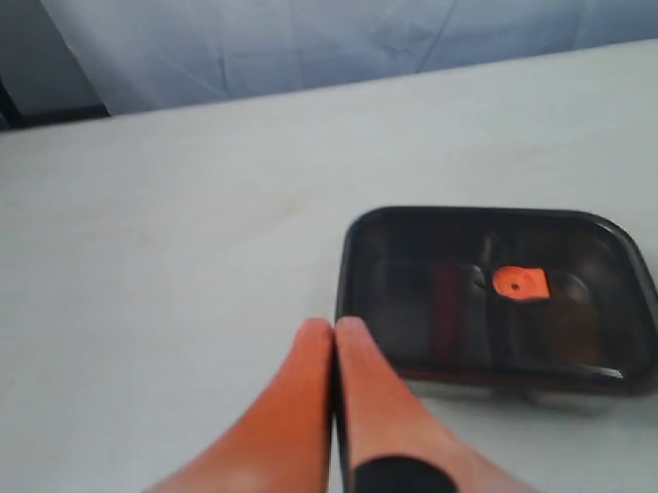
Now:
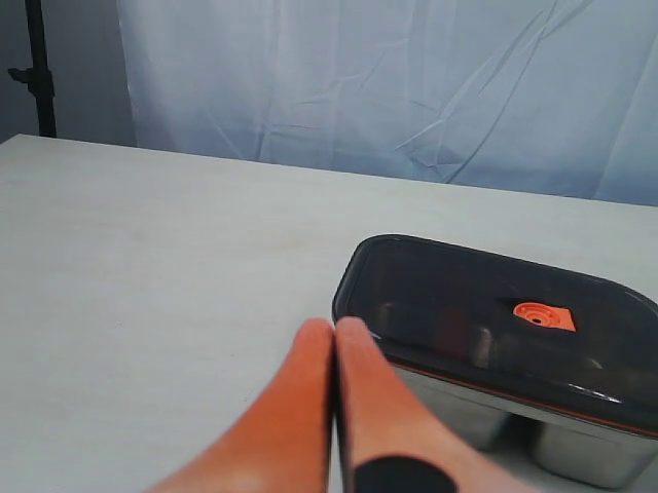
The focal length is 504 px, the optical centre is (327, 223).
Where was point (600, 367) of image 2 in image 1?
[573, 328]
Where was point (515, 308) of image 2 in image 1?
[494, 276]
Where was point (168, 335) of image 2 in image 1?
[203, 342]
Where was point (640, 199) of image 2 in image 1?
[626, 30]
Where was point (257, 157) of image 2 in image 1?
[225, 87]
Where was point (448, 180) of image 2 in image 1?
[423, 59]
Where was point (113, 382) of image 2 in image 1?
[174, 401]
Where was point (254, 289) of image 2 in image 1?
[263, 270]
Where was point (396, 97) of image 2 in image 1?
out of view
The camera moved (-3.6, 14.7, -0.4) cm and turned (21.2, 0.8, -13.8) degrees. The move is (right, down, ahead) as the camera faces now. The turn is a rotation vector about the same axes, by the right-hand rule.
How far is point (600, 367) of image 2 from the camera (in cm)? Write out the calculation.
In image 1: (573, 328)
Lens distortion: small
With the camera's turn undone = (573, 328) rotated by (-21.2, -0.8, 13.8) degrees = (548, 618)
Disparity in y = 618 - 367 = 251 px
Pixels from centre = 618 - 223 = 395 px
Depth = (focal length · move down - pixels from centre · move ahead) / disparity = (504 · 14.7 - 395 · (-0.4)) / 251 = (7408.8 - (-158)) / 251 = 7566.8 / 251 = 30.1 cm
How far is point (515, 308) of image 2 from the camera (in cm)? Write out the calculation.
In image 1: (494, 276)
Lens distortion: small
With the camera's turn undone = (494, 276) rotated by (-21.2, -0.8, 13.8) degrees = (464, 525)
Disparity in y = 525 - 308 = 217 px
Pixels from centre = 525 - 223 = 302 px
Depth = (focal length · move down - pixels from centre · move ahead) / disparity = (504 · 14.7 - 302 · (-0.4)) / 217 = (7408.8 - (-120.8)) / 217 = 7529.6 / 217 = 34.7 cm
